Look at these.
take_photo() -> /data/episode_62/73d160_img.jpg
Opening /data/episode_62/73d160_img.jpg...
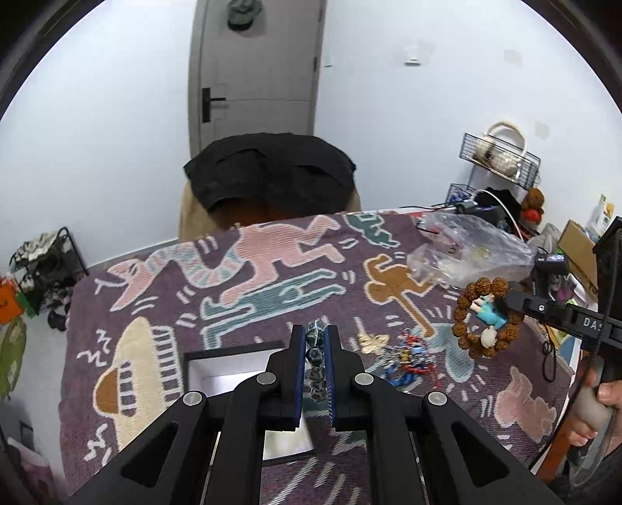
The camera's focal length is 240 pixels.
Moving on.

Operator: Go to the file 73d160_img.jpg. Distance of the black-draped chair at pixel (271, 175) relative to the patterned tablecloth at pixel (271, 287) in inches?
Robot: About 14.5 inches, straight-line.
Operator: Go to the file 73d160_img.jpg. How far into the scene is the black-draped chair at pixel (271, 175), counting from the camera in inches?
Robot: 23.5 inches, roughly.
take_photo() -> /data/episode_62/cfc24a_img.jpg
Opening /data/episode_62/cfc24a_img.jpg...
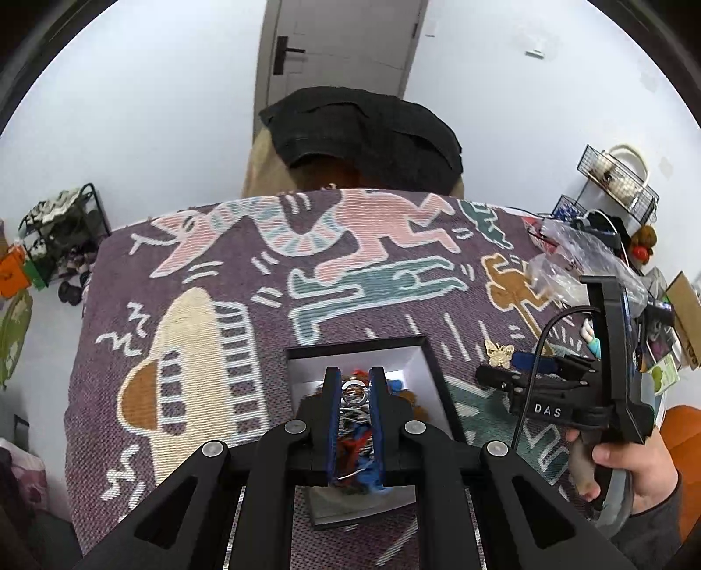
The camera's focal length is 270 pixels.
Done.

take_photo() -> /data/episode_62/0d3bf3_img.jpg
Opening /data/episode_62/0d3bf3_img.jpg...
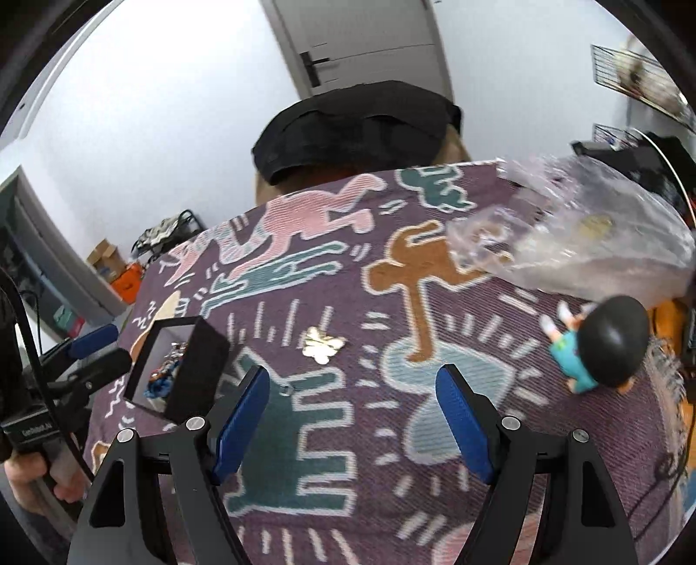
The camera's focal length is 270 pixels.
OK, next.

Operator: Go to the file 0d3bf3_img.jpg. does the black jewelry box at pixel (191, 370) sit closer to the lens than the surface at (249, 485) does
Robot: No.
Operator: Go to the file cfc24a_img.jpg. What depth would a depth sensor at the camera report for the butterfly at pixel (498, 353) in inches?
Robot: I'd say 10.4 inches.
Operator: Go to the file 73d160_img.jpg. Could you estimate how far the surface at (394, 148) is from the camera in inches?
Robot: 40.0 inches from the camera.
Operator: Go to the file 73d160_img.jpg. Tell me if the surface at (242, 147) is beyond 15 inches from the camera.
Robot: Yes.
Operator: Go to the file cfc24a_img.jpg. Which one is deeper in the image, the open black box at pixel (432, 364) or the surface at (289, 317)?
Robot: The surface at (289, 317), by depth.
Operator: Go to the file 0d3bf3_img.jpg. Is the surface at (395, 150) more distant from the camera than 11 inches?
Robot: Yes.
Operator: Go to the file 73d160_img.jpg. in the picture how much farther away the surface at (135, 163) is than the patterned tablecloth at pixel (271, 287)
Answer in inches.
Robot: 27.8 inches more distance.
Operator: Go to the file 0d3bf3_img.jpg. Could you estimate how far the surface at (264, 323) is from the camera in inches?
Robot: About 11.7 inches.
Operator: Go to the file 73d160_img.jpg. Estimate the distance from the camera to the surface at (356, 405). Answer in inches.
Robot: Its depth is about 2.7 inches.
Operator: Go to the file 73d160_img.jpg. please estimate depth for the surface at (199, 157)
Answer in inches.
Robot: 21.3 inches, roughly.
